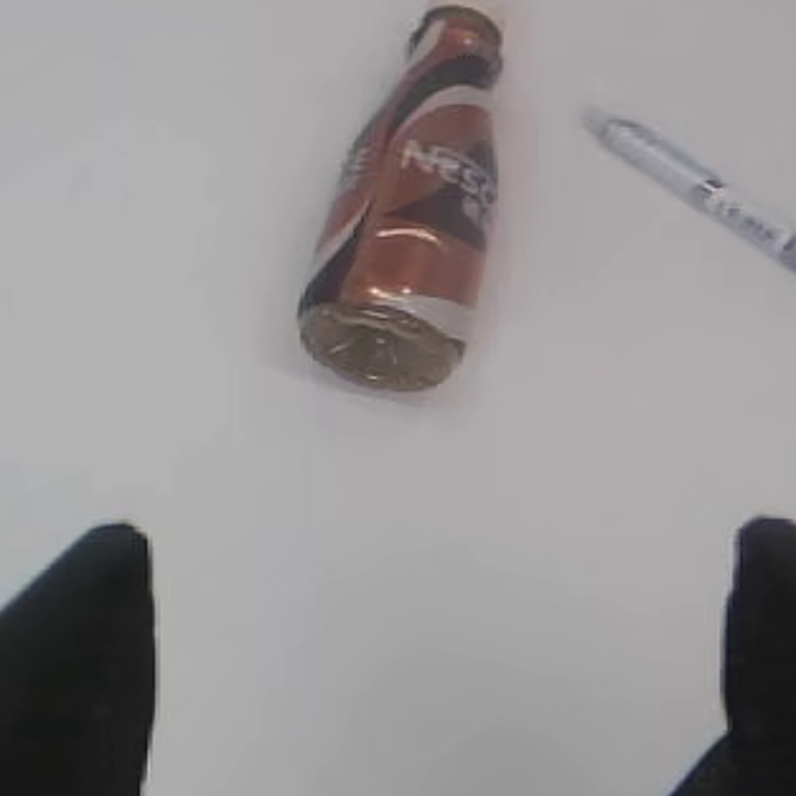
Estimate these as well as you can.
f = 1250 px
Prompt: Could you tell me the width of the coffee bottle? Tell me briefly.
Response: It's about 55 mm across.

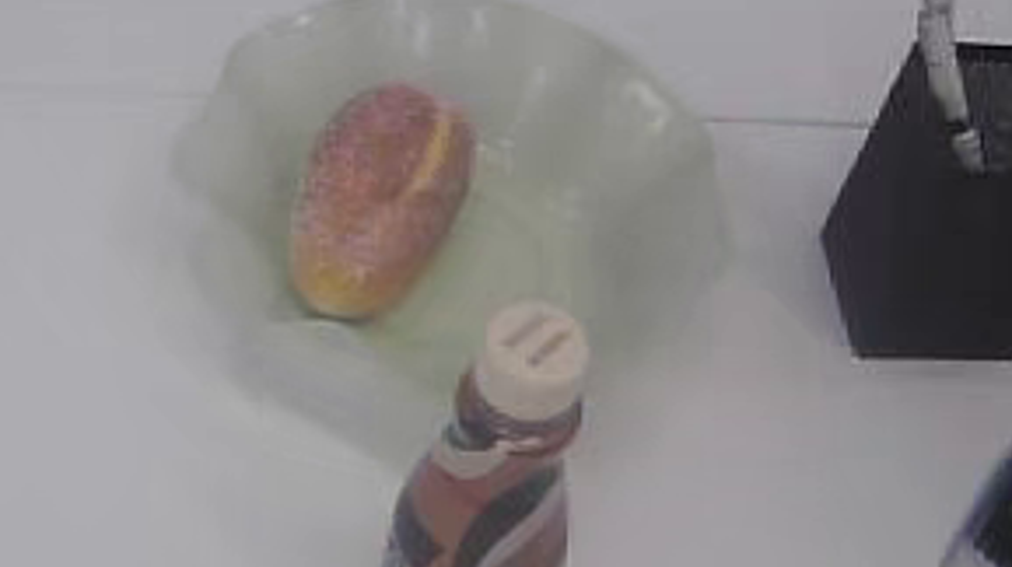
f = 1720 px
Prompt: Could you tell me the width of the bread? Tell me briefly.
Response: It's about 58 mm across.

